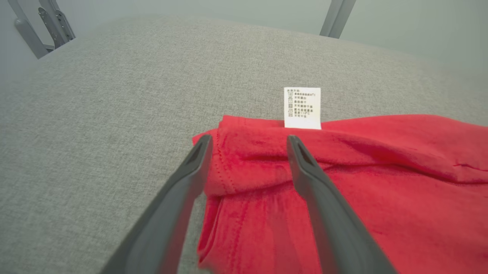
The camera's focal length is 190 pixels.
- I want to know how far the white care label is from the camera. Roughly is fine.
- roughly 13 cm
